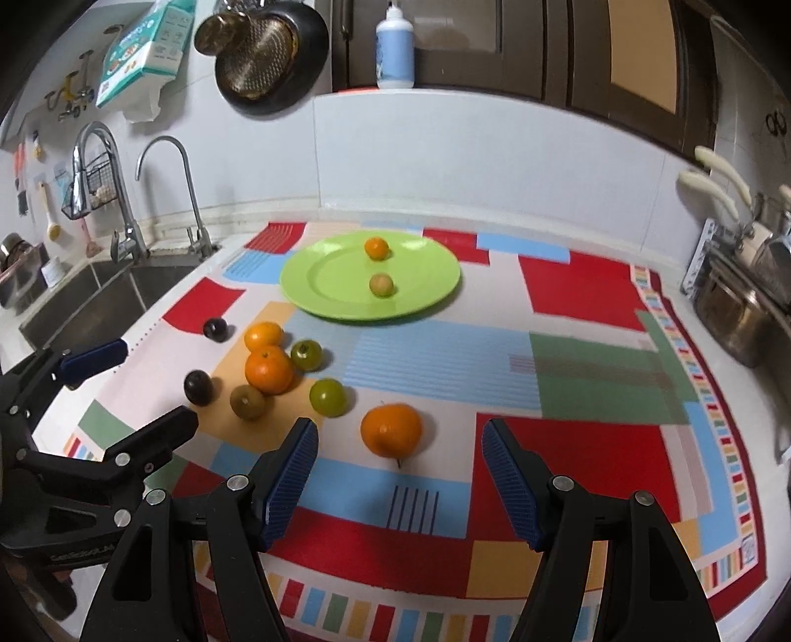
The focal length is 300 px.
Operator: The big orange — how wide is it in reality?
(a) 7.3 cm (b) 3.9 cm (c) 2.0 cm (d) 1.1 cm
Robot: b
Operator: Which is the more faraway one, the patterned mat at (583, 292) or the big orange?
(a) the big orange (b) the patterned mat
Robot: b
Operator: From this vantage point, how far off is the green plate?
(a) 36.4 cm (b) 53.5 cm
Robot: a
